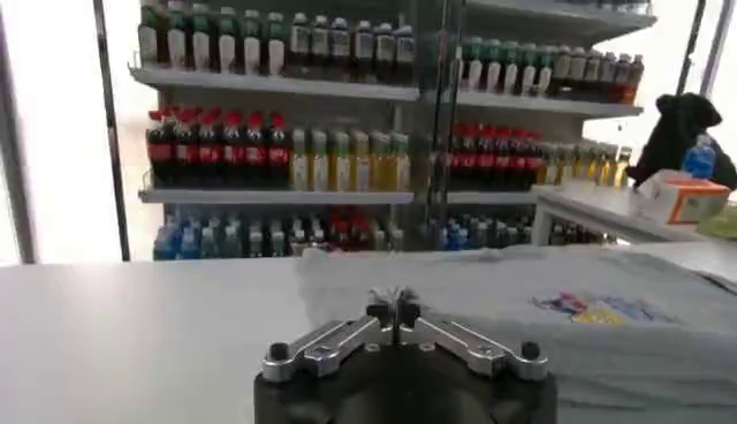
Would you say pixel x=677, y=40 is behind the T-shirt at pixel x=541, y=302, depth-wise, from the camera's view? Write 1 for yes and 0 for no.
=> 1
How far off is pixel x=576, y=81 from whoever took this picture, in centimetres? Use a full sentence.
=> The estimated depth of pixel x=576, y=81 from the camera is 148.4 cm.
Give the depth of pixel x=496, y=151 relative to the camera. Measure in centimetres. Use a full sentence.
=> Looking through the camera, pixel x=496, y=151 is about 145.0 cm away.
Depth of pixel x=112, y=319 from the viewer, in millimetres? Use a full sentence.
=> In this image, the depth of pixel x=112, y=319 is roughly 357 mm.
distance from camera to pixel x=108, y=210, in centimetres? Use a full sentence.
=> Pixel x=108, y=210 appears at a camera distance of 177.1 cm.
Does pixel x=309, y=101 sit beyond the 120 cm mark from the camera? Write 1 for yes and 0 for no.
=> 1
